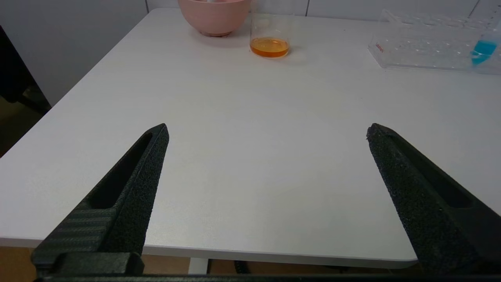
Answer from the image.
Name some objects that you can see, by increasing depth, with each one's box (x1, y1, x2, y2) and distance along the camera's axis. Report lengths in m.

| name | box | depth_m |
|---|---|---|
| glass beaker | [250, 0, 296, 58] | 0.432 |
| blue plastic object | [471, 40, 497, 66] | 0.435 |
| pink bowl | [178, 0, 251, 36] | 0.462 |

